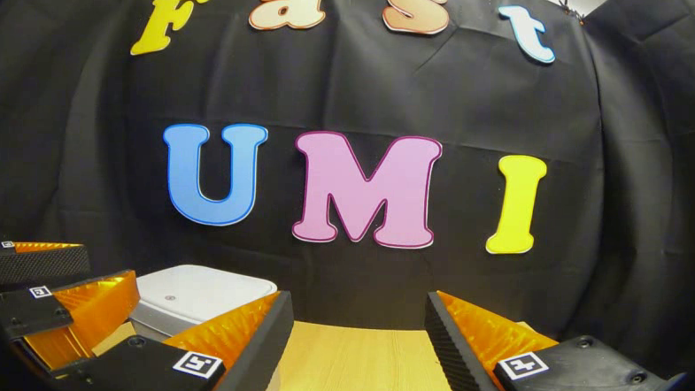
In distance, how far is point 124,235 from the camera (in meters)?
0.691

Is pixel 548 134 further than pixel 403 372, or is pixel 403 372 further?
pixel 548 134

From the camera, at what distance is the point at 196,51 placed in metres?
0.640

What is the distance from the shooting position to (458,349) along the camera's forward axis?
0.084 metres

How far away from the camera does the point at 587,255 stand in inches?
26.52

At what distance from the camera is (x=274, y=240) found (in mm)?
725

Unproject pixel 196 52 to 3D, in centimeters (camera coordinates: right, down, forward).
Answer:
(-45.3, -46.7, 64.1)

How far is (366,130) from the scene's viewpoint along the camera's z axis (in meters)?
0.678

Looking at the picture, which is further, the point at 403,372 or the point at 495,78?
the point at 495,78

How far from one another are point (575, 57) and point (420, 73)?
25.54 inches

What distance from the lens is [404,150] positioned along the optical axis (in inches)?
26.47

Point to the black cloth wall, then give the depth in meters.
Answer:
[366,89], 0.671 meters

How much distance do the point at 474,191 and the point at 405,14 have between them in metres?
0.619

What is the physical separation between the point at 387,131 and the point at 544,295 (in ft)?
2.536

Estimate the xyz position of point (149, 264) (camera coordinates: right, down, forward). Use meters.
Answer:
(-0.641, 0.265, 0.723)

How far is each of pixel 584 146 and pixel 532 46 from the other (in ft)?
1.346

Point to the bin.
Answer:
(193, 300)

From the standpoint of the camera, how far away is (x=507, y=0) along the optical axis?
642mm
